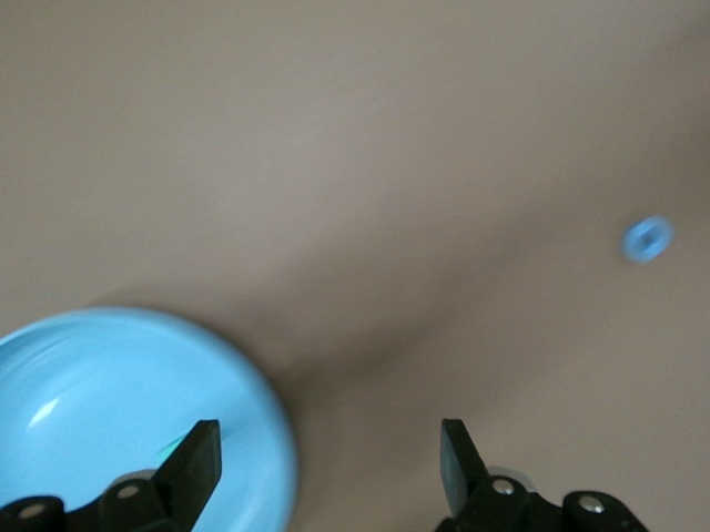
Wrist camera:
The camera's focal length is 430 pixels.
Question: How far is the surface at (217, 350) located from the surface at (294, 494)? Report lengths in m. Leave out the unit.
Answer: 0.106

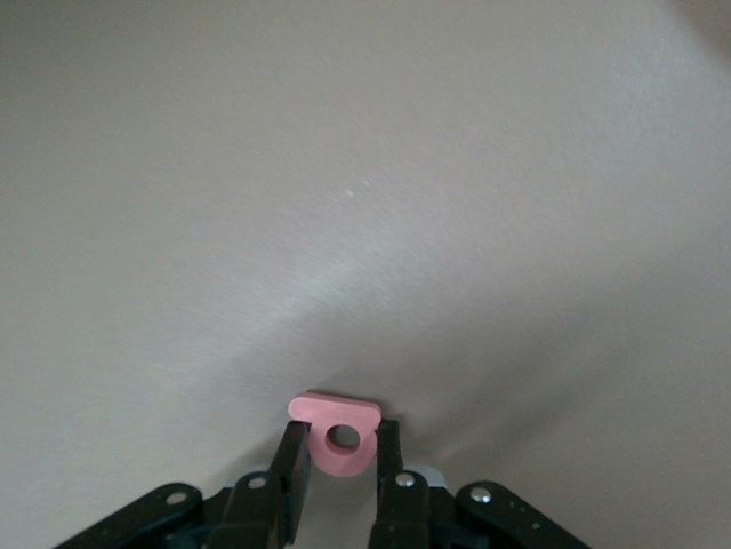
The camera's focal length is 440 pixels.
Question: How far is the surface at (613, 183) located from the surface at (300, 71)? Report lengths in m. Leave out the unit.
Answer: 0.133

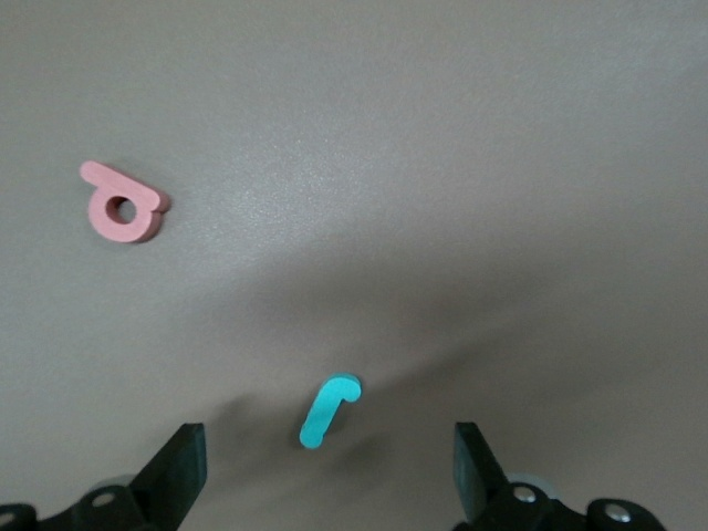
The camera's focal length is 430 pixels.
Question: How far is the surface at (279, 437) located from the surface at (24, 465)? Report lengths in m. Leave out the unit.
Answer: 0.106

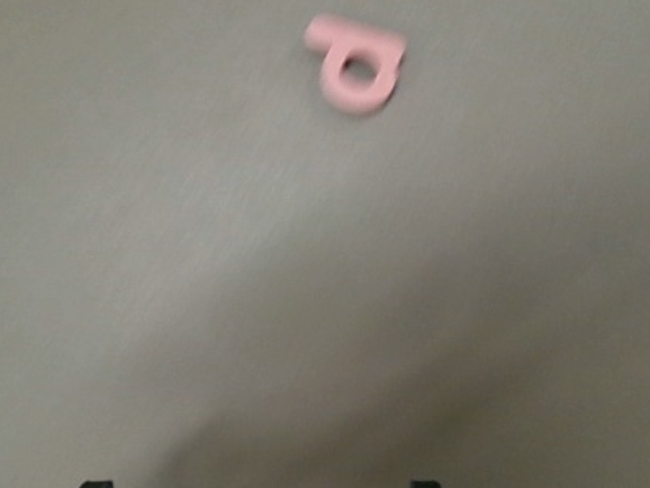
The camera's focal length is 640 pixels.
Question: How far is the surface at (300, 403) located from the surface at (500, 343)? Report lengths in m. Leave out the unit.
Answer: 0.071

